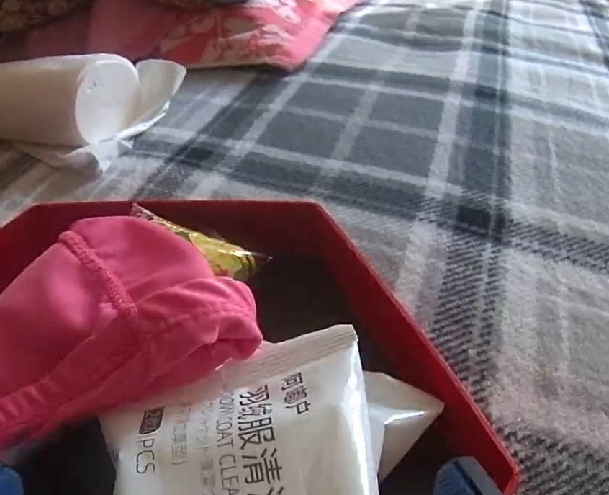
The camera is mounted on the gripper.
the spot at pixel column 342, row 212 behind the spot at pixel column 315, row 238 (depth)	53 mm.
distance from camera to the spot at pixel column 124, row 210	249 mm.
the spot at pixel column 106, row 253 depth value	182 mm.
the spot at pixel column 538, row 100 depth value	407 mm.
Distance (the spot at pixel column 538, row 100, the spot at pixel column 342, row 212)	232 mm.
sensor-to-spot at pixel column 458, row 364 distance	209 mm.
